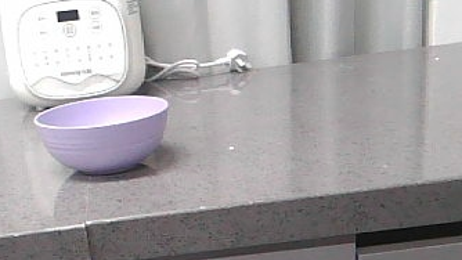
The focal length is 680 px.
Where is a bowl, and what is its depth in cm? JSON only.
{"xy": [100, 137], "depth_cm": 62.6}
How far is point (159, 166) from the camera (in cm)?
68.2
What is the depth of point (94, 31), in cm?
94.2
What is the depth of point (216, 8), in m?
1.138
